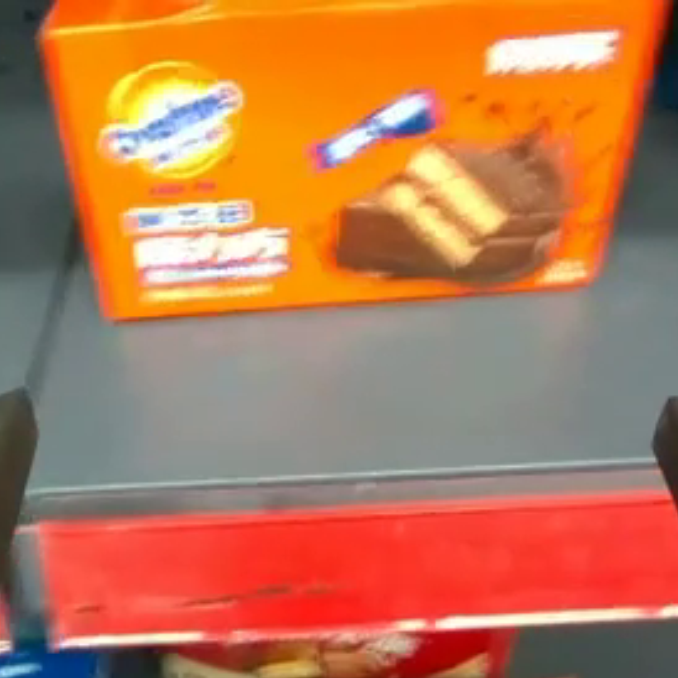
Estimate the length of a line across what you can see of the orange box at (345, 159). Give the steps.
Physical size: about 19.0 cm
Edge pixels: (68, 159), (627, 159)
Size in the image = 627 - 68 = 559 px
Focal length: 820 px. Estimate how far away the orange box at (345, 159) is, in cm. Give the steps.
Distance from the camera = focal length * physical size / size in the image = 820 * 19.0 / 559 = 27.9 cm
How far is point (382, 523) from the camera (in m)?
0.25
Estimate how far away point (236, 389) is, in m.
0.28
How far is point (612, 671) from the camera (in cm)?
63.5
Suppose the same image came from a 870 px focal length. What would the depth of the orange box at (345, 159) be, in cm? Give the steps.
Distance from the camera = focal length * physical size / size in the image = 870 * 19.0 / 559 = 29.6 cm
